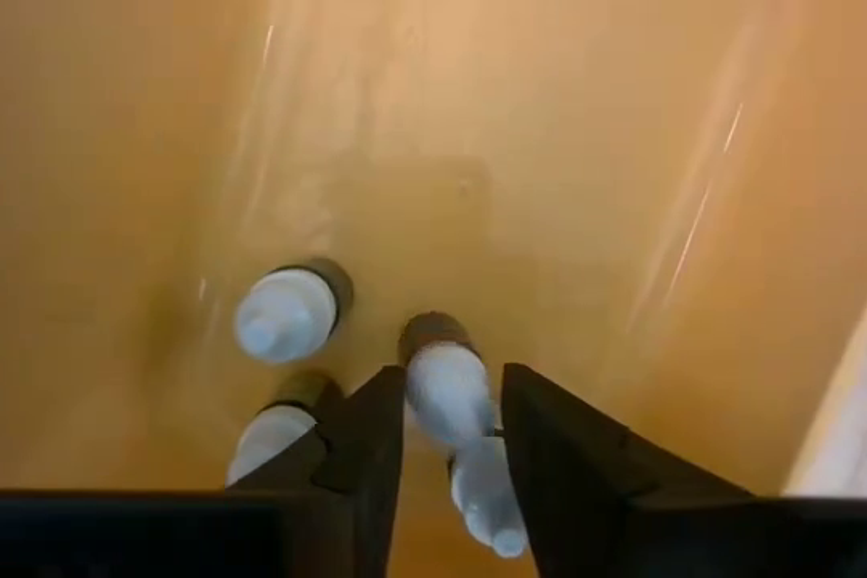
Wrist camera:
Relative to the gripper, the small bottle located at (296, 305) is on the left.
